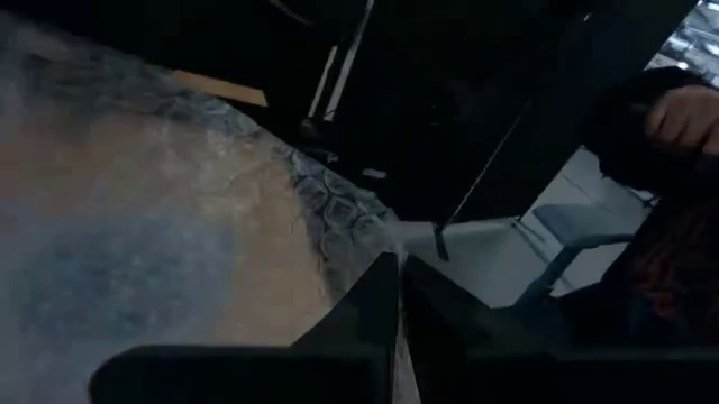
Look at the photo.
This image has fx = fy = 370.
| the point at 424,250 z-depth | 5.7 ft |
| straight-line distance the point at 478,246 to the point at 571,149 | 2.5 ft |
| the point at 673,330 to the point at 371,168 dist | 1.6 ft |
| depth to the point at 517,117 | 5.4 ft |
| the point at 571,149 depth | 6.6 ft |
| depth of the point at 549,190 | 8.0 ft |
